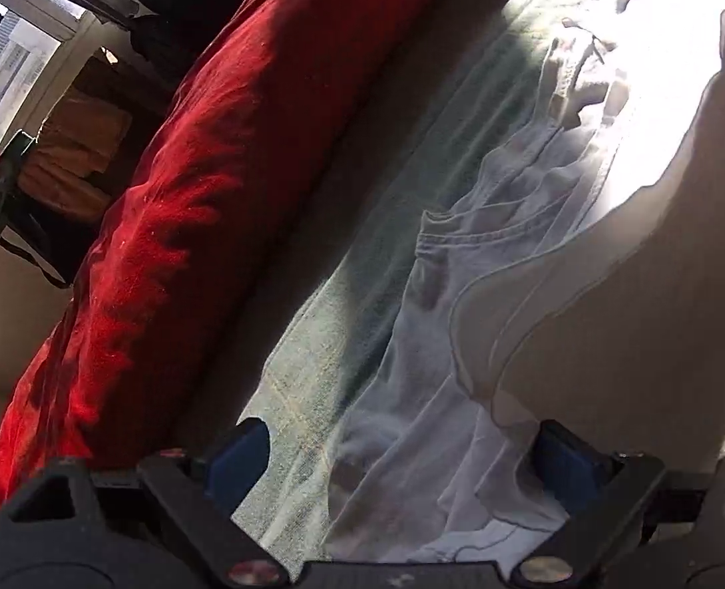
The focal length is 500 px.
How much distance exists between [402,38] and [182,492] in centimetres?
45.6

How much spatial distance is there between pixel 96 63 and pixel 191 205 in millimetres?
1276

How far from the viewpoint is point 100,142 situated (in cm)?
128.1

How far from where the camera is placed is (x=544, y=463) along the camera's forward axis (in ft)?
0.406

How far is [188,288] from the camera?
412mm

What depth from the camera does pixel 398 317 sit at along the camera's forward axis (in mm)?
271

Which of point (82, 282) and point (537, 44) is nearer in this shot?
point (537, 44)

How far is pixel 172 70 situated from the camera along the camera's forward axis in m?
1.495

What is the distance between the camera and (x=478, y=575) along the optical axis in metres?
0.058

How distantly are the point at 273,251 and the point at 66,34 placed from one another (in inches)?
77.81

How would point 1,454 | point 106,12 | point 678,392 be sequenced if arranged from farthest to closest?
point 106,12, point 1,454, point 678,392

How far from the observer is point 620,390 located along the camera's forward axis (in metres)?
0.159

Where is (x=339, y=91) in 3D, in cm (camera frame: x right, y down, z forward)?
(-2.2, -18.1, 41.8)

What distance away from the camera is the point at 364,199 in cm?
36.8

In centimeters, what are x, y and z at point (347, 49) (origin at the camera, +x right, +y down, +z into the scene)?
(-1.7, -22.1, 41.2)

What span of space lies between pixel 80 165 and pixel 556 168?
145.1cm

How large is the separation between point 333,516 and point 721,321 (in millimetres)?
200

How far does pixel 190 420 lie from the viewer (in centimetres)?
42.9

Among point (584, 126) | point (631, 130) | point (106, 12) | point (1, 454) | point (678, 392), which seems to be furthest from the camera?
point (106, 12)

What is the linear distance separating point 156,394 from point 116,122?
1189mm

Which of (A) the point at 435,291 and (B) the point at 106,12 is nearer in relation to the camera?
(A) the point at 435,291

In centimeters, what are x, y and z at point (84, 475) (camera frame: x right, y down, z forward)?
(-5.5, 3.5, 8.2)

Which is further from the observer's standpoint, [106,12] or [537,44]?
[106,12]
